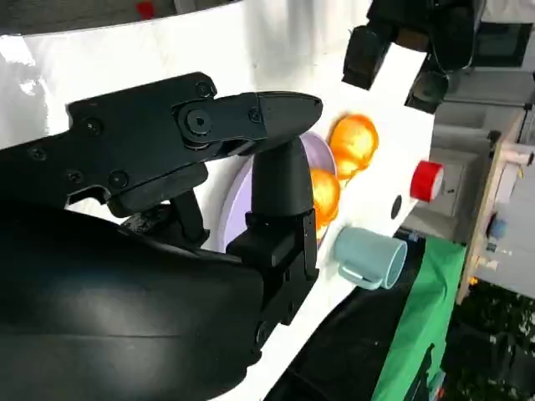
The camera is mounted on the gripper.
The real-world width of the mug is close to five inches.
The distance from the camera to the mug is nineteen inches.
